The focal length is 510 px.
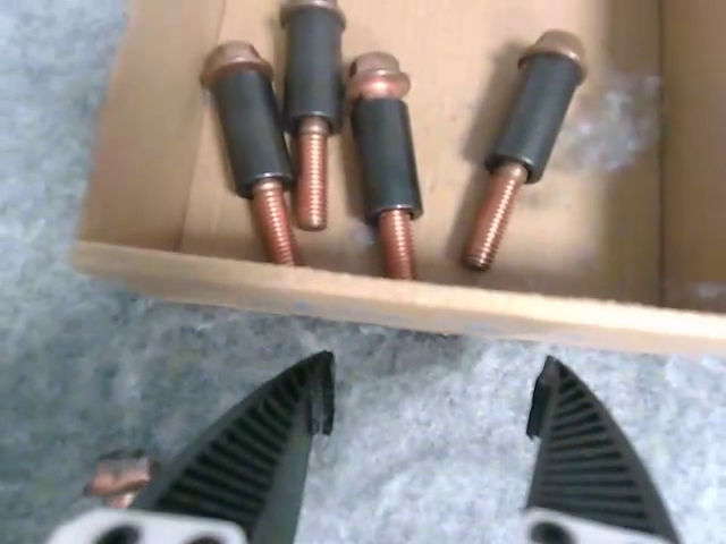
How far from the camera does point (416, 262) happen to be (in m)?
0.155

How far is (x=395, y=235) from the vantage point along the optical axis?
146 millimetres

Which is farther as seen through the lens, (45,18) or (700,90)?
(45,18)

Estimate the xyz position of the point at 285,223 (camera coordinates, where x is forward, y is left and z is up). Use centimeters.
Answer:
(15.0, 2.7, 1.4)

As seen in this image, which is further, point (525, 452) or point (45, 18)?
point (45, 18)

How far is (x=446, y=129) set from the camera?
164mm

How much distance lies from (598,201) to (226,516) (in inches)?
5.35

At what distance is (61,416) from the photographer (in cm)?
14.6

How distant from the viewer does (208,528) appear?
2.87 inches

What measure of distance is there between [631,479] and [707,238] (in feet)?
0.269

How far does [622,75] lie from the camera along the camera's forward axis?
16.8 centimetres

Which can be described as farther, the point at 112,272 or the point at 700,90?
the point at 700,90

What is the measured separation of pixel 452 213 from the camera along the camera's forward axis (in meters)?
0.158

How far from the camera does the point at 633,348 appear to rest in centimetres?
13.8

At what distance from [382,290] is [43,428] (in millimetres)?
112

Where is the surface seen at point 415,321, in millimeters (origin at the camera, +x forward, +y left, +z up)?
(129, -10, -12)

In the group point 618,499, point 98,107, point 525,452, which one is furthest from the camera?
point 98,107

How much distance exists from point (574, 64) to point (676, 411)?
0.104 meters

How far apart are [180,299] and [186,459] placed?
6.8 centimetres

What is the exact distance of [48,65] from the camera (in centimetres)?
17.0

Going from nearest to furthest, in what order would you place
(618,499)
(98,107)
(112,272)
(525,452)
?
1. (618,499)
2. (112,272)
3. (525,452)
4. (98,107)

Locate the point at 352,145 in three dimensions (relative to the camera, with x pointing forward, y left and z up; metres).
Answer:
(0.161, 0.008, 0.040)

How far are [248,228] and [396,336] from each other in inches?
2.22
